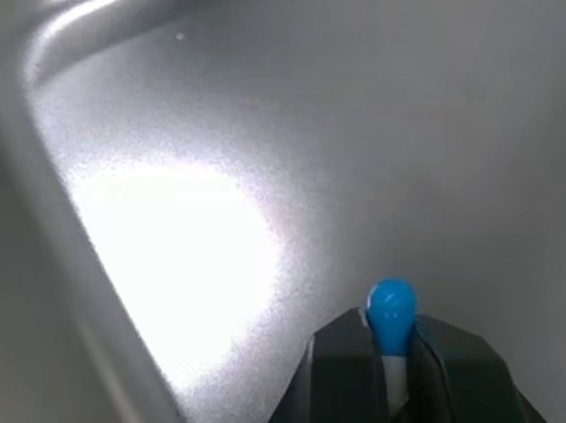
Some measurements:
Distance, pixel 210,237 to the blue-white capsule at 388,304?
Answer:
Approx. 3.3 centimeters.
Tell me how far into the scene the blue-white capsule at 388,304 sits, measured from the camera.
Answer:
Approx. 10.4 centimeters.
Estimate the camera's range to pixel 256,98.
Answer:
Approx. 13.1 centimeters.
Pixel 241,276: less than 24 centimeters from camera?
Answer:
Yes.
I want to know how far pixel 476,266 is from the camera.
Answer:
Approx. 11.5 centimeters.
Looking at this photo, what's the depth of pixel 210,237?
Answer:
Approx. 11.6 centimeters.
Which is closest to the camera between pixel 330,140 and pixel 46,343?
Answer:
Pixel 46,343.
